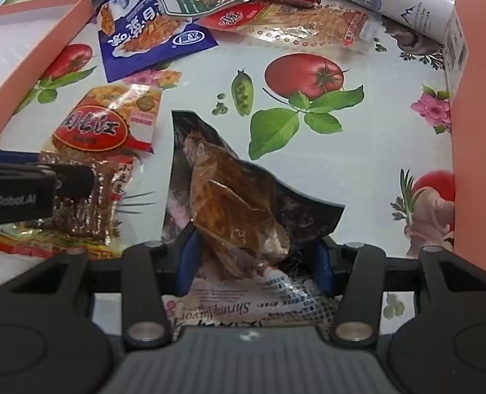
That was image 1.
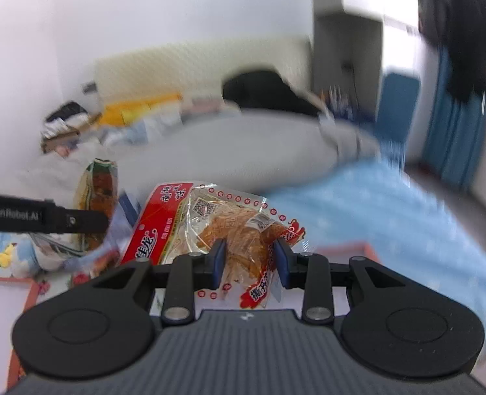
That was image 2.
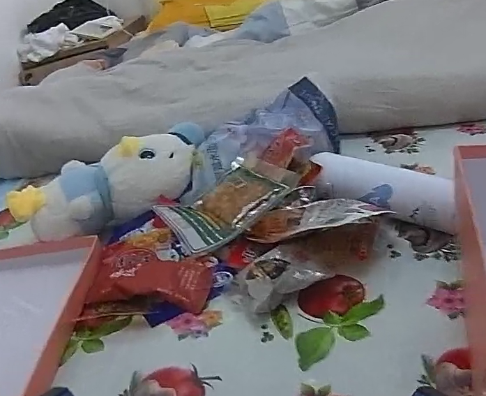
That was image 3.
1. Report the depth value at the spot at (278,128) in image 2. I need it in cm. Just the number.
87.2
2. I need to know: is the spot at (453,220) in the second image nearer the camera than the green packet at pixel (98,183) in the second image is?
no
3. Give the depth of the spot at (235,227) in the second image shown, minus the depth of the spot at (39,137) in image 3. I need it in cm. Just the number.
-72.8
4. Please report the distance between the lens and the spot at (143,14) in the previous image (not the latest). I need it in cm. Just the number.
142.0
